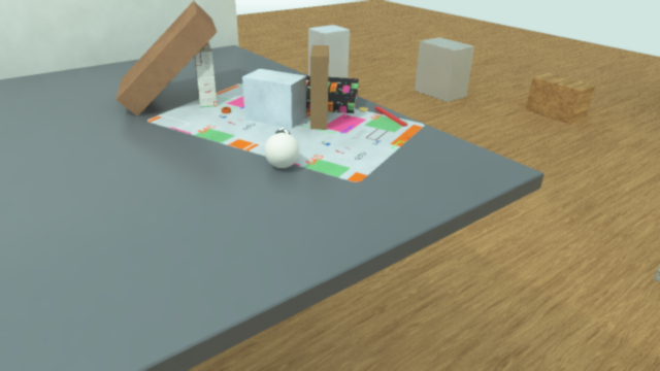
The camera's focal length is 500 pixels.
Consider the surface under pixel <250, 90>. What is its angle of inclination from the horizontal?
Around 90°.
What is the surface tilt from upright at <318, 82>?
Around 0°.
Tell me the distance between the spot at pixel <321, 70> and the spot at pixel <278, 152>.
Around 7.6 inches.
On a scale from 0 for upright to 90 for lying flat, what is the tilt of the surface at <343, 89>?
Around 70°.
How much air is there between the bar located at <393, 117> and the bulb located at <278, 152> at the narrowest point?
Around 8.9 inches.
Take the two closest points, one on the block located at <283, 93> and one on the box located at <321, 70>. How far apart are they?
Around 0.4 inches.
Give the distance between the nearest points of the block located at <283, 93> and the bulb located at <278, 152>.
Around 3.5 inches.
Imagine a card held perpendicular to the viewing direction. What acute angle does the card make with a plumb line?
Around 29°.
